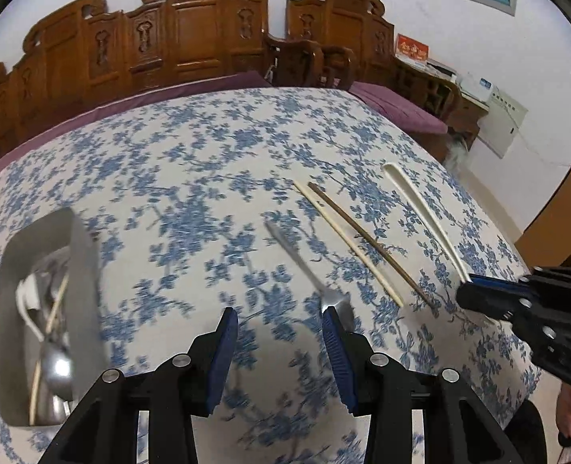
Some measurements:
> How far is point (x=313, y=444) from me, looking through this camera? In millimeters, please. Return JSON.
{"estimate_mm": 127}
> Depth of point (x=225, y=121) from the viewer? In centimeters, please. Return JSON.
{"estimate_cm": 41.4}
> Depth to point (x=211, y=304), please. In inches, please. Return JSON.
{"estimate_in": 7.7}
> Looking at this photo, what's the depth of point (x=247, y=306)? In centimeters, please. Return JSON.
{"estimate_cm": 19.8}
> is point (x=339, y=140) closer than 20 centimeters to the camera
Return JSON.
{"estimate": false}
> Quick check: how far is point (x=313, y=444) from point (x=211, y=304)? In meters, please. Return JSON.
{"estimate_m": 0.142}
